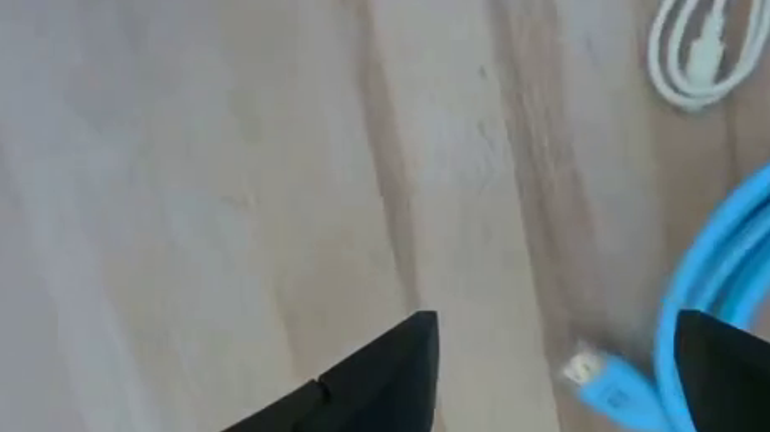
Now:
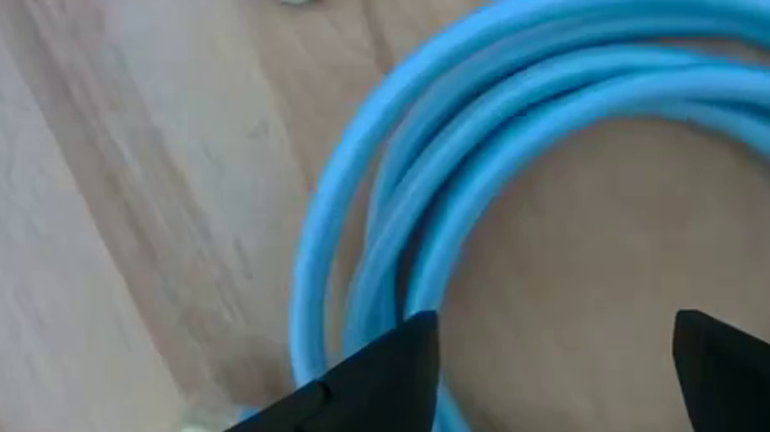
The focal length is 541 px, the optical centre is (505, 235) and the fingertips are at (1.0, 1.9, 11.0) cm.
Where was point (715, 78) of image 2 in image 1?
out of view
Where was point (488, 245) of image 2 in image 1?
out of view
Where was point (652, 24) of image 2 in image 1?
out of view
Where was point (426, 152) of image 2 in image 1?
[754, 219]
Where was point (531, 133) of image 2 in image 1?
out of view
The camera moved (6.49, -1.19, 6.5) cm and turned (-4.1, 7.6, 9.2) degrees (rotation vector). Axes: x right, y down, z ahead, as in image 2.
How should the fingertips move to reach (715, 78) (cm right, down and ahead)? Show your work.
Match in image 1: out of view, so can't triangulate
Depth by eye ≈ 9.5 cm
Right of the camera = (x − centre x) × depth / focal length = (715 − 505) × 9.5 / 541 = 3.7 cm
Down from the camera = (y − centre y) × depth / focal length = (78 − 235) × 9.5 / 541 = -2.8 cm
From the fingertips = (right, down, depth) − fingertips = (3.7, -2.8, 9.5) − (1.0, 1.9, 11.0) = (2.7, -4.7, -1.5) cm
Between the fingers? no
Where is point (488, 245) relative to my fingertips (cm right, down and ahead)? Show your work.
Match in image 1: out of view, so can't triangulate
Depth by eye ≈ 11.2 cm
Right of the camera = (x − centre x) × depth / focal length = (488 − 505) × 11.2 / 541 = -0.4 cm
Down from the camera = (y − centre y) × depth / focal length = (245 − 235) × 11.2 / 541 = 0.2 cm
From the fingertips = (right, down, depth) − fingertips = (-0.4, 0.2, 11.2) − (1.0, 1.9, 11.0) = (-1.4, -1.7, 0.2) cm
Between the fingers? maybe
